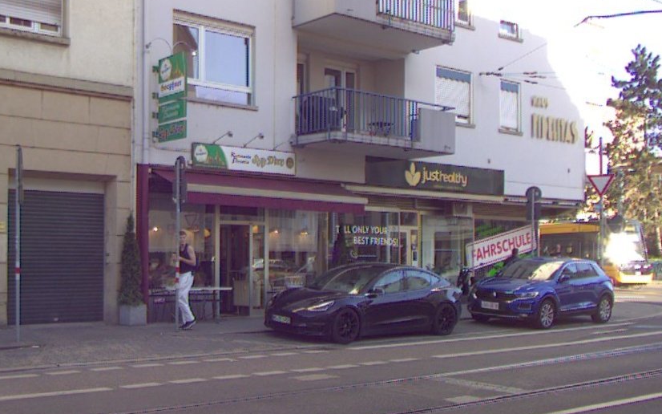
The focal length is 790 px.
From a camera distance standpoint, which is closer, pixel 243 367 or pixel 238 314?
pixel 243 367

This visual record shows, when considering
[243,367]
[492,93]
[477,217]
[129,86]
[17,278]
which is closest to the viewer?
[243,367]

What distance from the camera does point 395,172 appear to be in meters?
21.9

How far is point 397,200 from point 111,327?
11.8m

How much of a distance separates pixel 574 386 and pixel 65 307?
1006 cm

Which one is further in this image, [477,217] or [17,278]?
[477,217]

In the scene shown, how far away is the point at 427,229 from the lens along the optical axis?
25912 millimetres

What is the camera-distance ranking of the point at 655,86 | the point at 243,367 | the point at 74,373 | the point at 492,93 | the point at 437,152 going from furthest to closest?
1. the point at 655,86
2. the point at 492,93
3. the point at 437,152
4. the point at 243,367
5. the point at 74,373

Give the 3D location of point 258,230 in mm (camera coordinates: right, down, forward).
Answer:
(-1780, 551, 19232)

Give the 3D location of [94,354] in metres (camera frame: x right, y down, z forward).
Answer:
(-3.55, 2.14, 11.47)

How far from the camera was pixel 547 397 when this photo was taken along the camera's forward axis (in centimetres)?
859

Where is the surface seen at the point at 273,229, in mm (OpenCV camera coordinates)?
(-1472, 541, 20036)

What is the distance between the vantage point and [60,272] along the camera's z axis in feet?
50.3

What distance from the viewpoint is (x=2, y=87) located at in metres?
14.2

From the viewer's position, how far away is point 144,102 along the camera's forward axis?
53.8ft

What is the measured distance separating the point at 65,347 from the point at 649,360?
839cm

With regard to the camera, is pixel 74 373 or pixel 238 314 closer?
pixel 74 373

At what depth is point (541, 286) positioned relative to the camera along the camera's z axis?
63.5 ft

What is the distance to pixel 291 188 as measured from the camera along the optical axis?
18216mm

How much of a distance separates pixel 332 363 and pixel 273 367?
2.99 feet

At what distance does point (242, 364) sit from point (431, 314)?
22.8ft

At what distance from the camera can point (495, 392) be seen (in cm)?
875

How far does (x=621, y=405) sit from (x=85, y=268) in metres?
10.8
